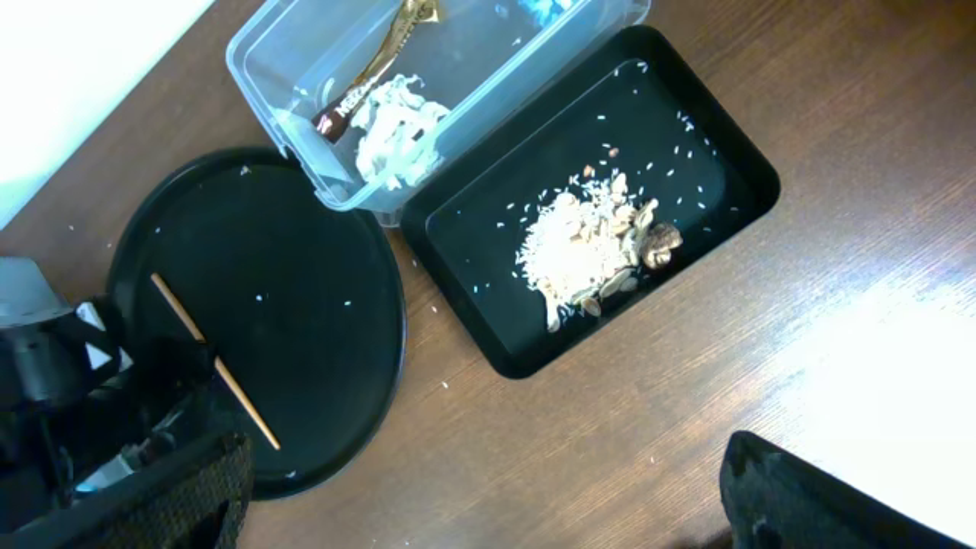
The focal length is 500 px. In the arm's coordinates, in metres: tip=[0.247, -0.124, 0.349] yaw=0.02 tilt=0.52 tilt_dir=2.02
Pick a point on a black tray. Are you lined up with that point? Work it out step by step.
Black tray: pixel (618, 104)
Spot straight below the gripper: (578, 330)
Offset right in the picture ≈ 0.035 m
Offset up in the picture ≈ 0.199 m
Picture right, in the arm's axes = (cos(yaw), sin(yaw)) = (cos(0.02), sin(0.02)) = (1.000, 0.020)
Picture up, in the arm's axes = (-sin(yaw), cos(yaw)) = (-0.020, 1.000)
Move = offset right × picture right + offset up × picture up = 0.035 × (1.000, 0.020) + 0.199 × (-0.020, 1.000) = (0.031, 0.200) m
New position = tip + move = (0.247, -0.124) + (0.031, 0.200) = (0.278, 0.076) m
Distance to move = √(0.031² + 0.200²) = 0.202 m
Lined up (within 0.02 m)? 0.202 ≥ 0.02, so no
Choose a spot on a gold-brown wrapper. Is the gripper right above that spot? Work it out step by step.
Gold-brown wrapper: pixel (337, 112)
Spot straight below the gripper: (578, 330)
Offset right in the picture ≈ -0.217 m
Offset up in the picture ≈ 0.199 m
Picture right, in the arm's axes = (cos(yaw), sin(yaw)) = (cos(0.02), sin(0.02)) = (1.000, 0.020)
Picture up, in the arm's axes = (-sin(yaw), cos(yaw)) = (-0.020, 1.000)
Move = offset right × picture right + offset up × picture up = -0.217 × (1.000, 0.020) + 0.199 × (-0.020, 1.000) = (-0.221, 0.195) m
New position = tip + move = (0.247, -0.124) + (-0.221, 0.195) = (0.026, 0.071) m
Distance to move = √((-0.221)² + 0.195²) = 0.295 m
Lined up (within 0.02 m)? 0.295 ≥ 0.02, so no
